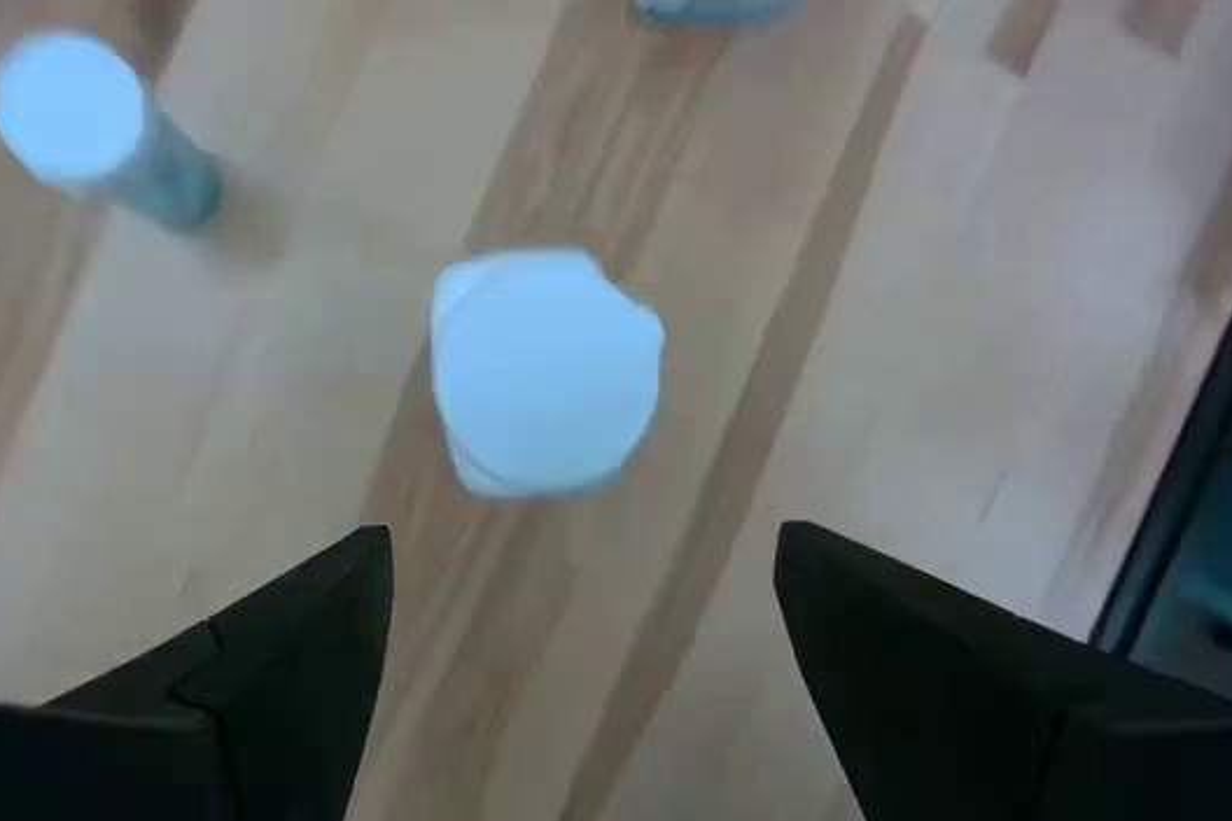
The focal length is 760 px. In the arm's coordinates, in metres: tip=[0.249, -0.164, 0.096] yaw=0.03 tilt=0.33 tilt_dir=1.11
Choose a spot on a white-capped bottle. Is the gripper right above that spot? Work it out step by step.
White-capped bottle: at (544, 372)
Going straight down, the gripper lands at: (493, 473)
Offset right in the picture: about -0.003 m
Offset up in the picture: about 0.028 m
Picture right, in the arm's axes = (cos(yaw), sin(yaw)) = (cos(0.03), sin(0.03)) = (1.000, 0.030)
Picture up, in the arm's axes = (-sin(yaw), cos(yaw)) = (-0.030, 1.000)
Move = offset right * picture right + offset up * picture up = -0.003 * (1.000, 0.030) + 0.028 * (-0.030, 1.000) = (-0.004, 0.028) m
New position = tip + move = (0.249, -0.164) + (-0.004, 0.028) = (0.245, -0.136) m
Length of the move = sqrt((-0.004)^2 + 0.028^2) = 0.028 m
Lined up (within 0.02 m)? 0.028 >= 0.02, so no
